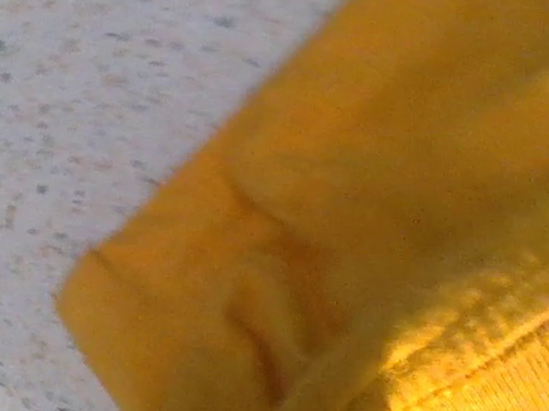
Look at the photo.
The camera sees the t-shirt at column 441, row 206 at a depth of 0.14 m.
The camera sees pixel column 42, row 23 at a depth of 0.18 m.
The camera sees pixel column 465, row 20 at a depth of 0.14 m.
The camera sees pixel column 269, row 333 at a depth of 0.14 m.
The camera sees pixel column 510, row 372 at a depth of 0.09 m.
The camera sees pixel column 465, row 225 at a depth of 0.13 m.
